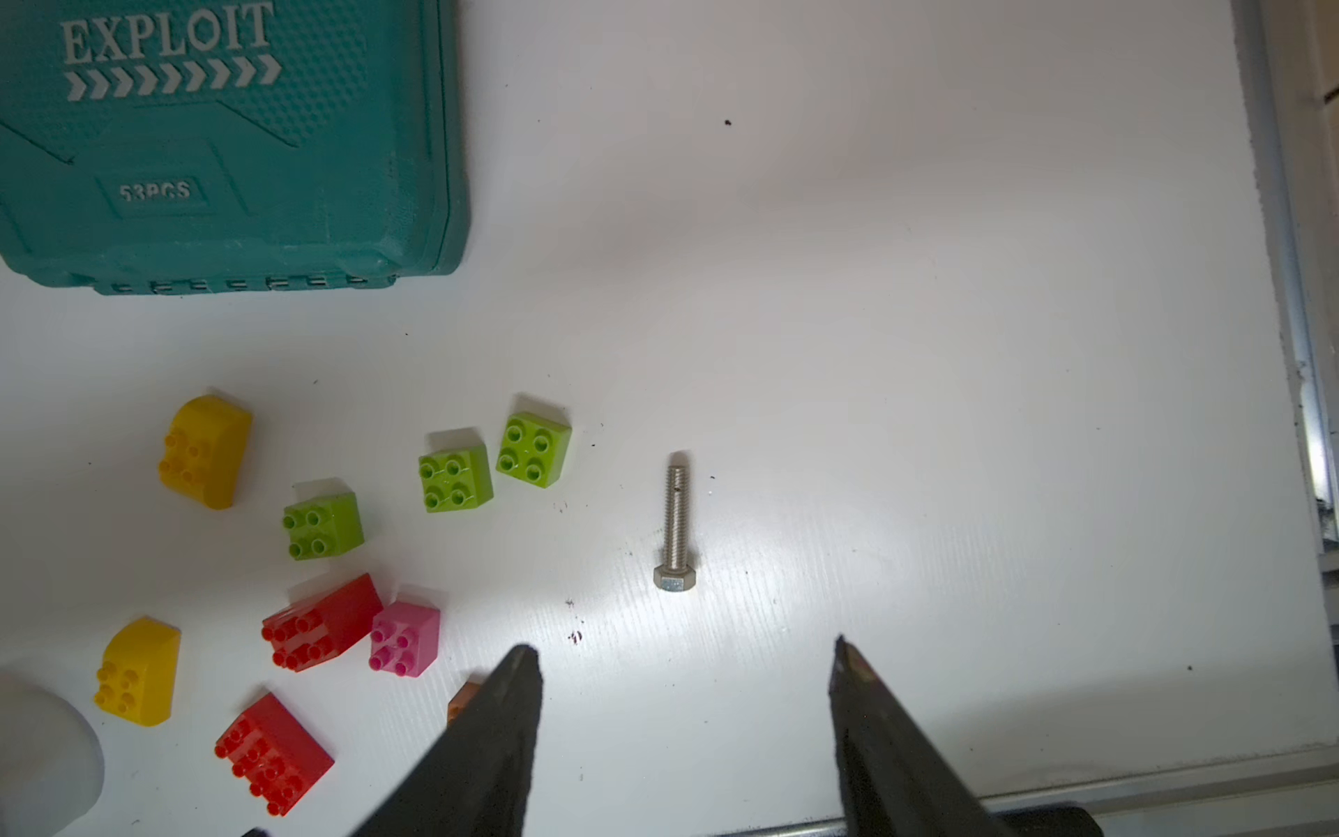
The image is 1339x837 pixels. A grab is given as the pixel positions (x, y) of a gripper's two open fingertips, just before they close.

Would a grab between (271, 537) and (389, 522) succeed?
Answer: Yes

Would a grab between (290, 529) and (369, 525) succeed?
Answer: Yes

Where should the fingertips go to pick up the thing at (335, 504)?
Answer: [[274, 549], [388, 504]]

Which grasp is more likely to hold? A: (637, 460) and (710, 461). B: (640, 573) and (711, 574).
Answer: B

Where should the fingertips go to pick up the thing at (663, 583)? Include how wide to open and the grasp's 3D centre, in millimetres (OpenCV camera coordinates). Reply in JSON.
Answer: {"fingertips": [[616, 575], [734, 561]], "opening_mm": 71, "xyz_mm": [-3, 87, 278]}

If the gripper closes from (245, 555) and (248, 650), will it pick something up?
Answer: No

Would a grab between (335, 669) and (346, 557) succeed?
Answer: Yes

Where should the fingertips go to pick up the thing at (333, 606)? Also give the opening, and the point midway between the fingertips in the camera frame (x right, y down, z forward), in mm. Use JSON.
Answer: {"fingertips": [[353, 566], [354, 663]], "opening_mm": 59, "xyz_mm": [-205, 119, 293]}

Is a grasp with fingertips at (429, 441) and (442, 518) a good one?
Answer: Yes

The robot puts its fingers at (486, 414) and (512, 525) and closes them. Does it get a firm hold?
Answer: No

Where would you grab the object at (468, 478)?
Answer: [[447, 434], [472, 519]]

